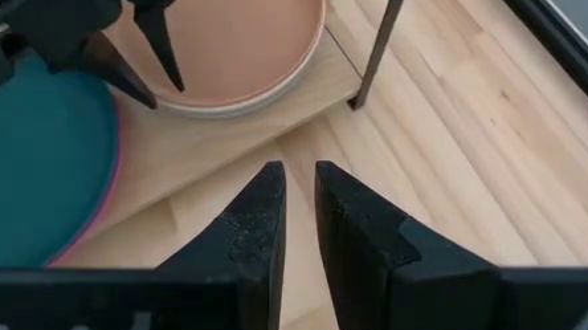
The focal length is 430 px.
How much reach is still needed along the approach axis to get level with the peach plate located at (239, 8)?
0.28 m
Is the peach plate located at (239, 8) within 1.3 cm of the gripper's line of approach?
No
